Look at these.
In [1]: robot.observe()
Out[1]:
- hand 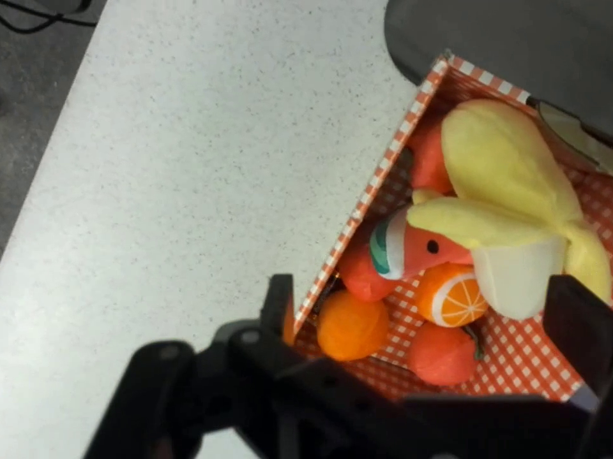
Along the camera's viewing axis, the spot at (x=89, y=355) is 0.440 m out.
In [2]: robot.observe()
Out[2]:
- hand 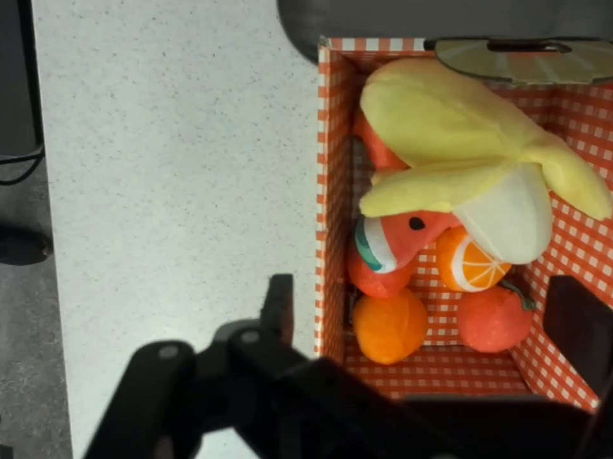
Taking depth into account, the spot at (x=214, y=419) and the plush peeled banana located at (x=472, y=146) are 0.153 m apart.
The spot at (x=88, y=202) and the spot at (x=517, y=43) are 0.300 m apart.
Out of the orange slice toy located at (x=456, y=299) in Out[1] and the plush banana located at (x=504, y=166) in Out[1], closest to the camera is the plush banana.
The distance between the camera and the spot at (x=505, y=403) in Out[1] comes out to 0.093 m.
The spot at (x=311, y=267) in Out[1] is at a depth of 0.381 m.
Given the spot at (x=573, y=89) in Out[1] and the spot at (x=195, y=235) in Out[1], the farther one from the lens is the spot at (x=195, y=235) in Out[1].
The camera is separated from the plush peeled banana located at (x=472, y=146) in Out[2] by 0.202 m.
